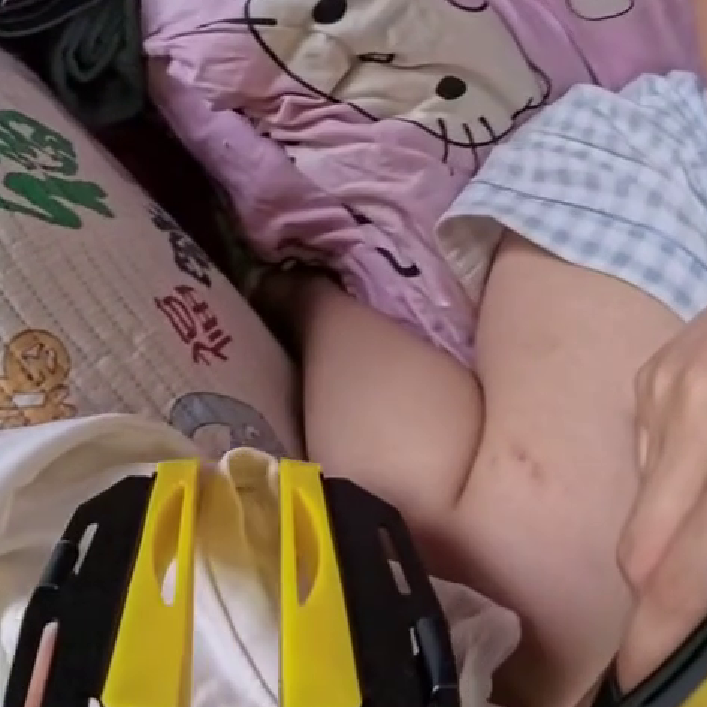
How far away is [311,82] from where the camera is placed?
0.897 feet

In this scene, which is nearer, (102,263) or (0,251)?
(0,251)

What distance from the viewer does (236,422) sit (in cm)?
25.2

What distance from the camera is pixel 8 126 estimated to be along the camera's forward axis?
0.606 feet

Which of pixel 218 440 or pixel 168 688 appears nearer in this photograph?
pixel 168 688

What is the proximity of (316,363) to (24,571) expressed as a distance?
10.85 inches

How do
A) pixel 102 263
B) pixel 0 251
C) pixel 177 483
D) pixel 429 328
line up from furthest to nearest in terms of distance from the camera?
pixel 429 328 > pixel 102 263 > pixel 0 251 > pixel 177 483

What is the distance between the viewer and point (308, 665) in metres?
0.057

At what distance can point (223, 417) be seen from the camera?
0.242 metres

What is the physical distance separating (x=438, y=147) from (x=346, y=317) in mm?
171

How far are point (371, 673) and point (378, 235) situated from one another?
0.341 m

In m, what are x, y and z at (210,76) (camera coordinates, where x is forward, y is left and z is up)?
(0.260, 0.085, 0.201)

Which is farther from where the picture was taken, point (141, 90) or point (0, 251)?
point (141, 90)

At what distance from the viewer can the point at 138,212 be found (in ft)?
0.886

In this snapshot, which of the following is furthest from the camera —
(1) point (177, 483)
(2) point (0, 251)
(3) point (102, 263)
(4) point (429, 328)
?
(4) point (429, 328)

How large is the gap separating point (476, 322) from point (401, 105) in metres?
0.186

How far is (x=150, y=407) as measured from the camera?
20.2cm

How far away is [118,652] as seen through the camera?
50mm

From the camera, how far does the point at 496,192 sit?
0.322 m

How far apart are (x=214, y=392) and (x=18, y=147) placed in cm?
19.6

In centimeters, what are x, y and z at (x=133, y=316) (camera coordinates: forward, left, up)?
(21.6, 12.1, 2.5)

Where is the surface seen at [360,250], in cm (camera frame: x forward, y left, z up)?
(39.0, -0.9, 9.4)

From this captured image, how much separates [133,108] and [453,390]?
1.394ft
